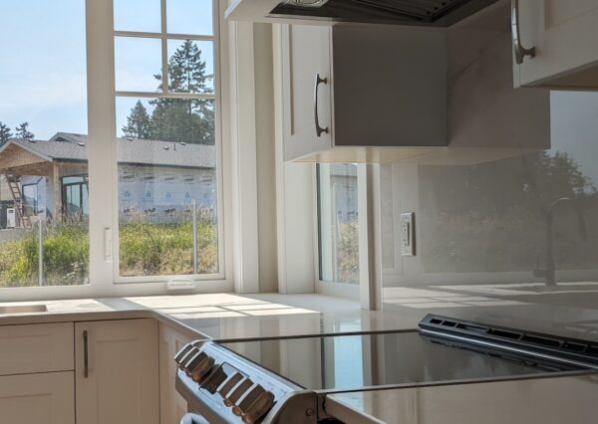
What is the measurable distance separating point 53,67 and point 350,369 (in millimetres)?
2633

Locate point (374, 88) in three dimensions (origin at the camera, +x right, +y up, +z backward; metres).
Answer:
(0.19, 0.32, -2.03)

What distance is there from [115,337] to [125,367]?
0.39 ft

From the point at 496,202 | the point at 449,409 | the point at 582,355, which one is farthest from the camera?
the point at 496,202

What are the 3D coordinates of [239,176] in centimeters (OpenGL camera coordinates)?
(-27, 16, -370)

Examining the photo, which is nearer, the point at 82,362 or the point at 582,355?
the point at 582,355

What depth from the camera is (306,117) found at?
7.27ft

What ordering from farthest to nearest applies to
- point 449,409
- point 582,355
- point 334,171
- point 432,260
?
point 334,171 > point 432,260 > point 582,355 > point 449,409

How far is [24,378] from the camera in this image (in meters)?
2.77

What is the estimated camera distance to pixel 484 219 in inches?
75.7

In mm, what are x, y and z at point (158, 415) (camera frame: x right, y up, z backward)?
(-514, -748, -2928)

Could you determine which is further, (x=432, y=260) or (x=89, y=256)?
(x=89, y=256)

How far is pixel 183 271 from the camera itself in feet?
12.3

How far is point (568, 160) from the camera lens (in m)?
1.59

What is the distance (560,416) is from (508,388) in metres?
0.20

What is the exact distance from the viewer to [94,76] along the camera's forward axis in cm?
364

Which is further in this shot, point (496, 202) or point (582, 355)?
point (496, 202)

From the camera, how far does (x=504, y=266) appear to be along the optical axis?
183cm

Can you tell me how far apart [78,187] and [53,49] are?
64 cm

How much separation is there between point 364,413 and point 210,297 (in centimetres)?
242

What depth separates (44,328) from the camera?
2793 mm

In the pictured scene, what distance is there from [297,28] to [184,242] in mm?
1647

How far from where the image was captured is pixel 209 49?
12.6 feet
